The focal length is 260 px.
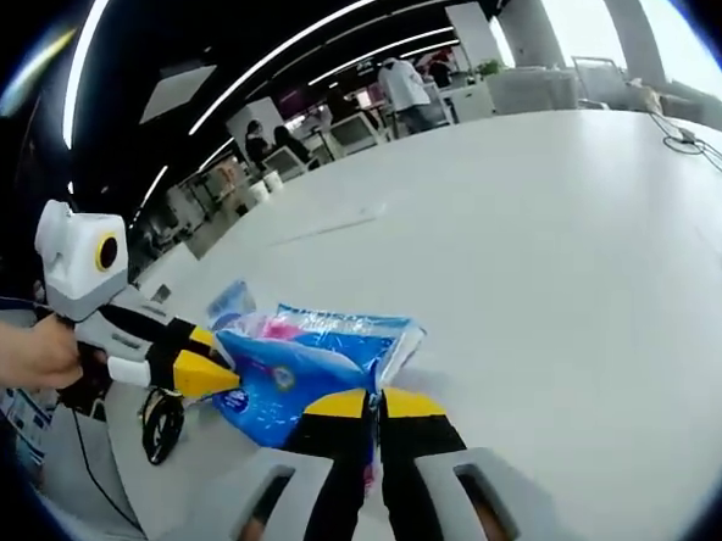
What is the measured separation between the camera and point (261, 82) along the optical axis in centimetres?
416.4

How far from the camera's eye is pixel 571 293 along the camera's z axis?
15.2 cm

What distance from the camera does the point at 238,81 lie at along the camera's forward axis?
3241mm

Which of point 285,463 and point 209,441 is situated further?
point 209,441

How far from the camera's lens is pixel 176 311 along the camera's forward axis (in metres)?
0.53

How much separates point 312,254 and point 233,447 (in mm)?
292

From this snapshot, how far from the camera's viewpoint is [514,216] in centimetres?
25.3

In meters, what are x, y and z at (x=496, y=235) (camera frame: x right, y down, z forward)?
(0.142, -0.037, 0.242)

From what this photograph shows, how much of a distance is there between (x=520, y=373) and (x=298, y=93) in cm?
369.7

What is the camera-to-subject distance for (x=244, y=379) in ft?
0.50

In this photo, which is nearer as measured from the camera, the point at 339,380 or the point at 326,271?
the point at 339,380

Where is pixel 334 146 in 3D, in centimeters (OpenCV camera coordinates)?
(-39.3, -180.3, 343.7)

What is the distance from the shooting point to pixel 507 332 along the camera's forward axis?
0.16 meters

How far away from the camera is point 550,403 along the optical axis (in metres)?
0.11

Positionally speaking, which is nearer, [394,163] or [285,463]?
[285,463]

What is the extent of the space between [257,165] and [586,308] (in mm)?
3619

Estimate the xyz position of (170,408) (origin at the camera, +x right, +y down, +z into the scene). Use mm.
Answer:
(-253, 178, 230)

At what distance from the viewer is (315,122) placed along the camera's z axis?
3182 millimetres

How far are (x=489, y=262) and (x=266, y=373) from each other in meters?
0.21

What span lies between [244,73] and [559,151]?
191.46 inches

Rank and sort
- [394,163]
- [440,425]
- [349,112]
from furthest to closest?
[349,112] > [394,163] > [440,425]

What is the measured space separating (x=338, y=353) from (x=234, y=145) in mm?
5978

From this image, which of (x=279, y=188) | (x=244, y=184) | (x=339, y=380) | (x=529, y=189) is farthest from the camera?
(x=244, y=184)
